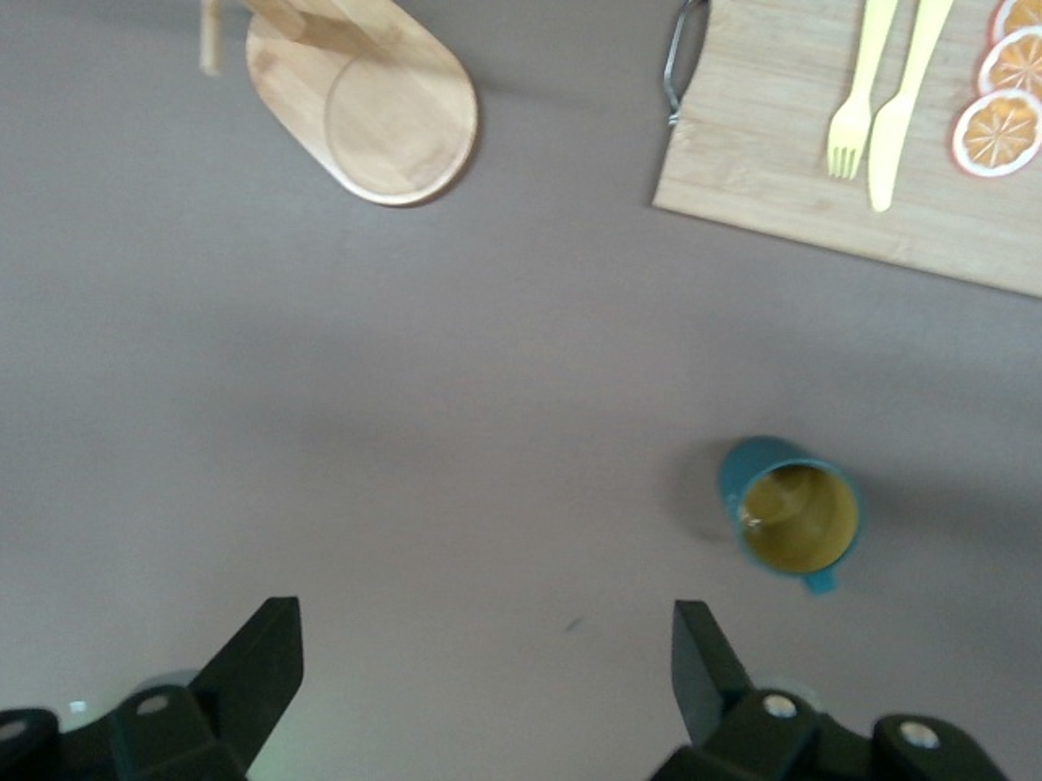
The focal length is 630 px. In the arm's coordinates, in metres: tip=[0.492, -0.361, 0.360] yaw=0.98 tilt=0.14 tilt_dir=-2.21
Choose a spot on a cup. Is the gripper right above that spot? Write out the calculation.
Cup: at (793, 505)
Where the gripper would land: (578, 434)
Gap right in the picture ≈ 0.168 m
Gap up in the picture ≈ -0.053 m
Picture right, in the arm's axes = (cos(yaw), sin(yaw)) = (cos(0.98), sin(0.98)) = (0.557, 0.830)
Picture up, in the arm's axes = (-sin(yaw), cos(yaw)) = (-0.830, 0.557)
Move = gap right × picture right + gap up × picture up = 0.168 × (0.557, 0.830) + (-0.053) × (-0.830, 0.557) = (0.138, 0.110) m
New position = tip + move = (0.492, -0.361) + (0.138, 0.110) = (0.630, -0.251) m
Length of the move = √(0.138² + 0.110²) = 0.176 m
Lined up (within 0.02 m)? 0.176 ≥ 0.02, so no
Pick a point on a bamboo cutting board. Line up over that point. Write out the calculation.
Bamboo cutting board: at (743, 166)
Where the gripper would land: (578, 434)
Gap right in the picture ≈ 0.129 m
Gap up in the picture ≈ 0.207 m
Picture right, in the arm's axes = (cos(yaw), sin(yaw)) = (cos(0.98), sin(0.98)) = (0.557, 0.830)
Picture up, in the arm's axes = (-sin(yaw), cos(yaw)) = (-0.830, 0.557)
Move = gap right × picture right + gap up × picture up = 0.129 × (0.557, 0.830) + 0.207 × (-0.830, 0.557) = (-0.100, 0.222) m
New position = tip + move = (0.492, -0.361) + (-0.100, 0.222) = (0.392, -0.139) m
Length of the move = √((-0.100)² + 0.222²) = 0.243 m
Lined up already (within 0.02 m)? 0.243 ≥ 0.02, so no
